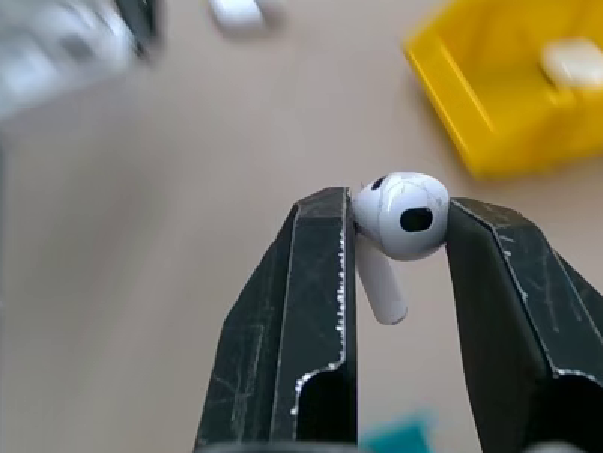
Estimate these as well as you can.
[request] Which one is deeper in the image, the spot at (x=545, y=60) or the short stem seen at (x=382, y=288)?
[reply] The spot at (x=545, y=60)
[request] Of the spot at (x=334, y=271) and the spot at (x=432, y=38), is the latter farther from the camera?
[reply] Yep
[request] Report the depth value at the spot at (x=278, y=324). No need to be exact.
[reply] 6 centimetres
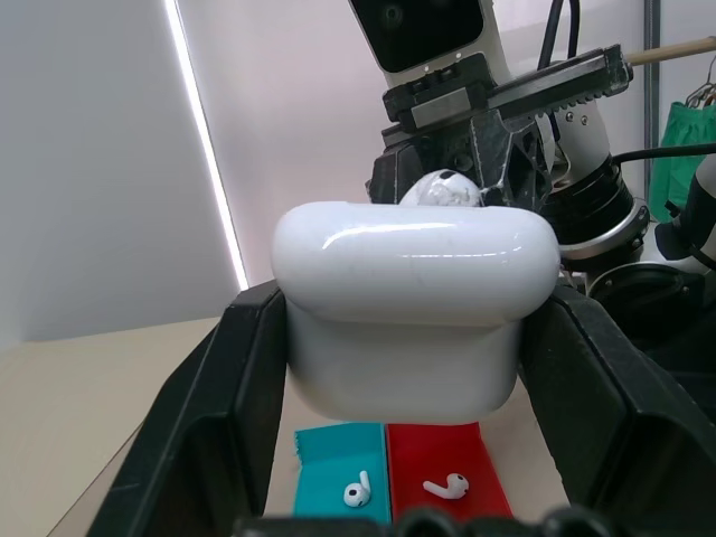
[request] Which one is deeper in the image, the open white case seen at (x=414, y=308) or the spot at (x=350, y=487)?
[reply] The spot at (x=350, y=487)
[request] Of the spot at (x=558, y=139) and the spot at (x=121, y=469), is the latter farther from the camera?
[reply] Nope
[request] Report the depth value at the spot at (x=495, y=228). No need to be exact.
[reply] 8 centimetres
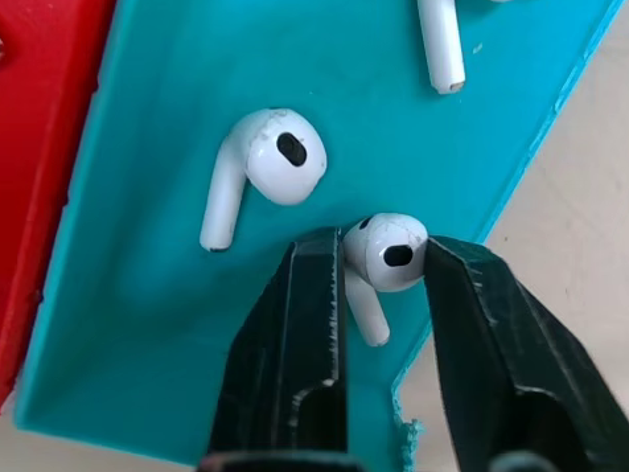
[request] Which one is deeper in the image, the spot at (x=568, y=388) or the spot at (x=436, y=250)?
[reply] The spot at (x=436, y=250)
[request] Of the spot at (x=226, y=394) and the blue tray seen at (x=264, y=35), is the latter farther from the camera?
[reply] Yep
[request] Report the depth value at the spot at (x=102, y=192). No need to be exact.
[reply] 8 centimetres
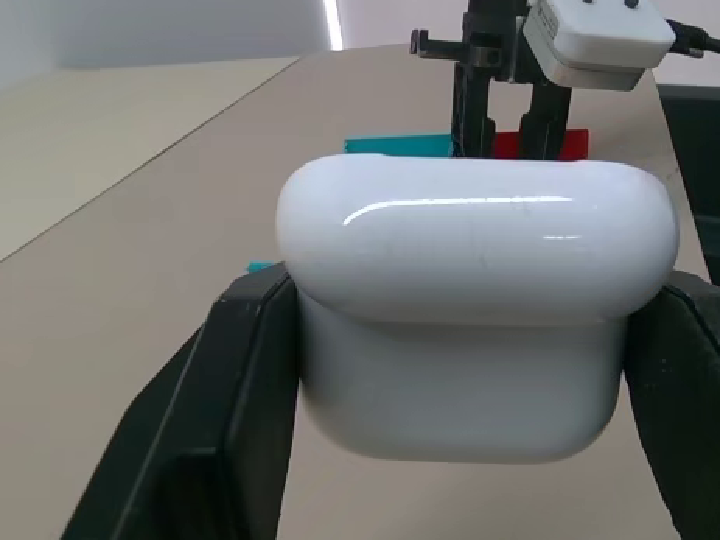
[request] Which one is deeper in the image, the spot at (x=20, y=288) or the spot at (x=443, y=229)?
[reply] The spot at (x=20, y=288)
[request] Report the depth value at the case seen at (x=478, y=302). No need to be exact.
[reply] 8 centimetres
